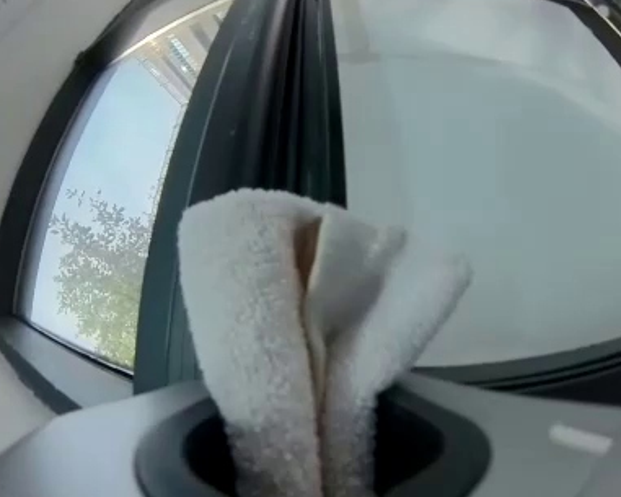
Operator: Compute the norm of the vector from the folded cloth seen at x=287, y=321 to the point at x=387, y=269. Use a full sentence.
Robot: The straight-line distance between the folded cloth seen at x=287, y=321 and the point at x=387, y=269 is 1.7in.
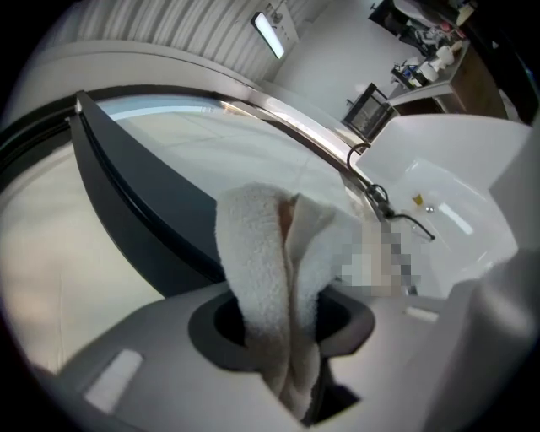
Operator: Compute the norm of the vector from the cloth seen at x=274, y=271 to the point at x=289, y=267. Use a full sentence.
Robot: The straight-line distance between the cloth seen at x=274, y=271 and the point at x=289, y=267 is 0.5in.
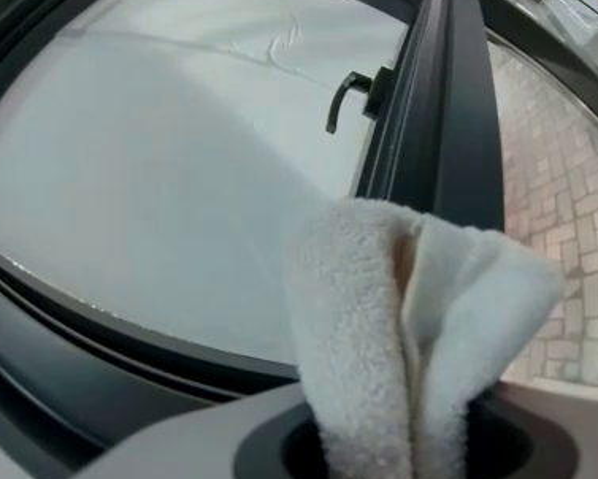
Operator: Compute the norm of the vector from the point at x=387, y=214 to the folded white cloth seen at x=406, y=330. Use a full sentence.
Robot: The straight-line distance between the point at x=387, y=214 and the folded white cloth seen at x=406, y=330 is 1.6in.
